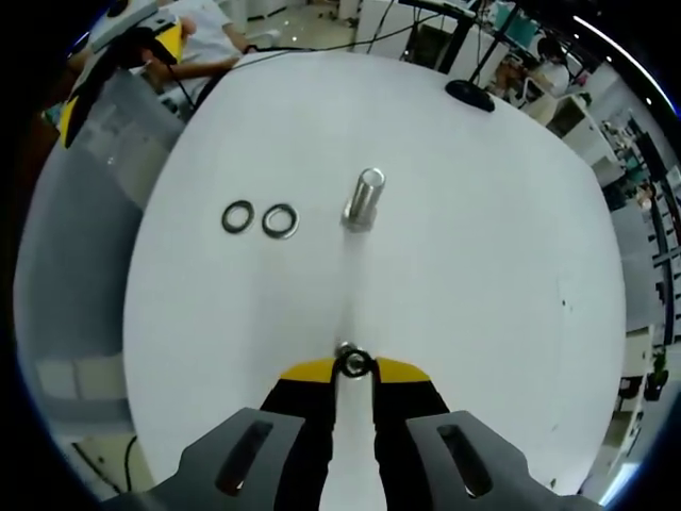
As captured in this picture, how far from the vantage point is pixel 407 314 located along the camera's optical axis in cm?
19.2

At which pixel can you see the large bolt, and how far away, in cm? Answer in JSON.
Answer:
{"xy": [363, 200], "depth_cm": 16.5}

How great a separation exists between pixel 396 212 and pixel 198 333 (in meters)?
0.223

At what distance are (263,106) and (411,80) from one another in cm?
26.0

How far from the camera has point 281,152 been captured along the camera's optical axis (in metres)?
0.222

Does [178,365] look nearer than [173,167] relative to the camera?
Yes

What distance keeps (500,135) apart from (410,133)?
0.671ft

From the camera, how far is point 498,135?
28.7cm

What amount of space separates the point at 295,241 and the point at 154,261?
0.161m

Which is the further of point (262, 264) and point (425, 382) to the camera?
point (262, 264)

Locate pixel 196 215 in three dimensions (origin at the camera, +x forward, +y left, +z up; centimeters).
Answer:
(19.4, 15.7, 4.7)

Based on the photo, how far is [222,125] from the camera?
22.9 centimetres

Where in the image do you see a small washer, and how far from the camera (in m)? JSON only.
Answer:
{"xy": [354, 363], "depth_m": 0.123}

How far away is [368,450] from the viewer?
0.155 metres

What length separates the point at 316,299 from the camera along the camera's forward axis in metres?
0.187

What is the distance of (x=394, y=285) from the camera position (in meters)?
0.197

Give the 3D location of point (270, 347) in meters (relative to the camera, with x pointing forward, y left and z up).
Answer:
(0.172, 0.064, -0.073)

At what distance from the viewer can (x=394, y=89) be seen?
0.279 metres

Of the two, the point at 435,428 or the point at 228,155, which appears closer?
the point at 435,428
